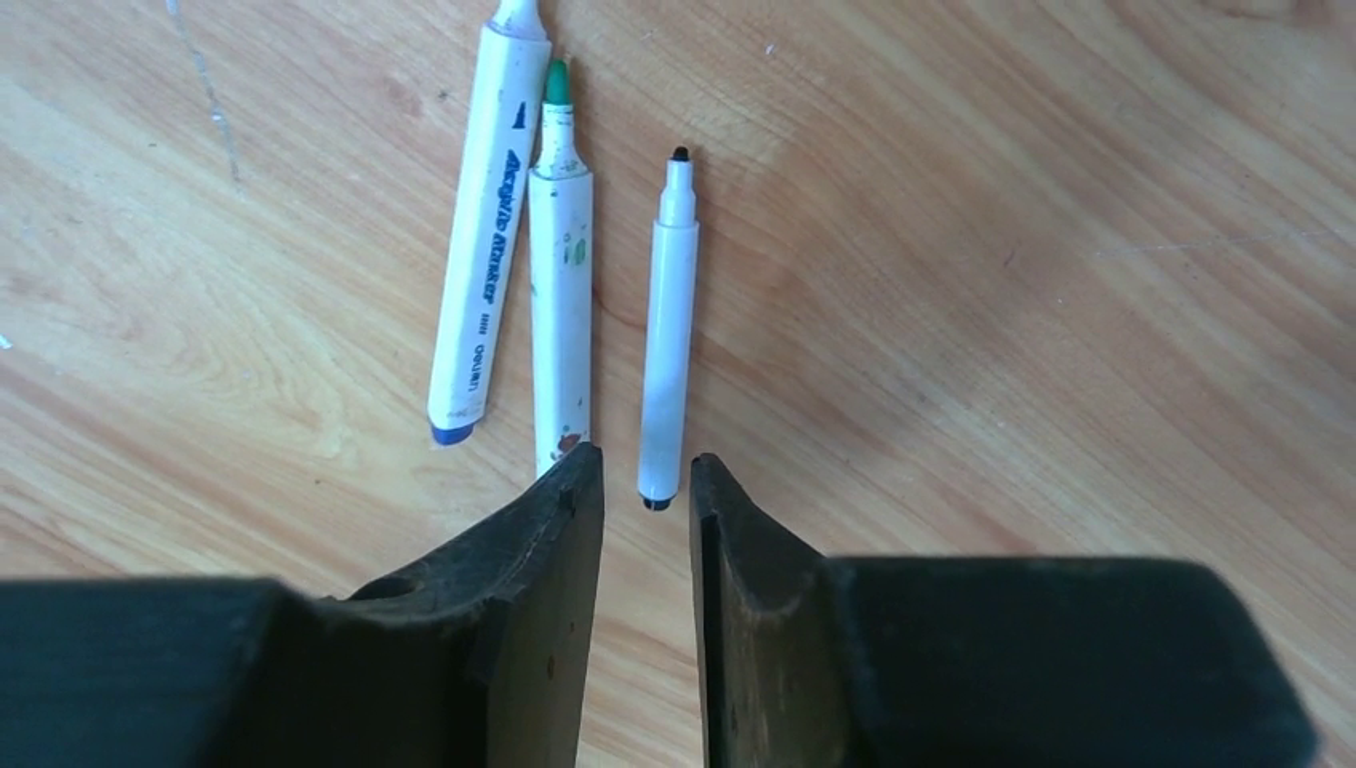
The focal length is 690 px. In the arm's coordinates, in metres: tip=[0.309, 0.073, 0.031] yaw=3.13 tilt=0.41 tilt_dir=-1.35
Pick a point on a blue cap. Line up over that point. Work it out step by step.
Blue cap: pixel (445, 436)
Going straight down, the gripper lands at: (651, 435)
Offset right in the picture ≈ -0.049 m
Offset up in the picture ≈ -0.001 m
Picture right, in the arm's axes = (cos(yaw), sin(yaw)) = (cos(3.13), sin(3.13)) = (-1.000, 0.012)
Picture up, in the arm's axes = (-sin(yaw), cos(yaw)) = (-0.012, -1.000)
Move = offset right × picture right + offset up × picture up = -0.049 × (-1.000, 0.012) + (-0.001) × (-0.012, -1.000) = (0.049, 0.000) m
New position = tip + move = (0.309, 0.073) + (0.049, 0.000) = (0.358, 0.073) m
Length of the move = √(0.049² + 0.000²) = 0.049 m
Lined up already (within 0.02 m)? 0.049 ≥ 0.02, so no
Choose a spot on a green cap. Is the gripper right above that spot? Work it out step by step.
Green cap: pixel (557, 76)
Going straight down, the gripper lands at: (651, 435)
Offset right in the picture ≈ -0.015 m
Offset up in the picture ≈ 0.077 m
Picture right, in the arm's axes = (cos(yaw), sin(yaw)) = (cos(3.13), sin(3.13)) = (-1.000, 0.012)
Picture up, in the arm's axes = (-sin(yaw), cos(yaw)) = (-0.012, -1.000)
Move = offset right × picture right + offset up × picture up = -0.015 × (-1.000, 0.012) + 0.077 × (-0.012, -1.000) = (0.014, -0.077) m
New position = tip + move = (0.309, 0.073) + (0.014, -0.077) = (0.323, -0.004) m
Length of the move = √(0.014² + (-0.077)²) = 0.078 m
Lined up (within 0.02 m)? 0.078 ≥ 0.02, so no
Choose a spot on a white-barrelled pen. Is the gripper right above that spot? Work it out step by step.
White-barrelled pen: pixel (675, 224)
Going straight down, the gripper lands at: (651, 435)
Offset right in the picture ≈ 0.006 m
Offset up in the picture ≈ 0.049 m
Picture right, in the arm's axes = (cos(yaw), sin(yaw)) = (cos(3.13), sin(3.13)) = (-1.000, 0.012)
Picture up, in the arm's axes = (-sin(yaw), cos(yaw)) = (-0.012, -1.000)
Move = offset right × picture right + offset up × picture up = 0.006 × (-1.000, 0.012) + 0.049 × (-0.012, -1.000) = (-0.007, -0.049) m
New position = tip + move = (0.309, 0.073) + (-0.007, -0.049) = (0.302, 0.024) m
Length of the move = √((-0.007)² + (-0.049)²) = 0.049 m
Lined up (within 0.02 m)? 0.049 ≥ 0.02, so no
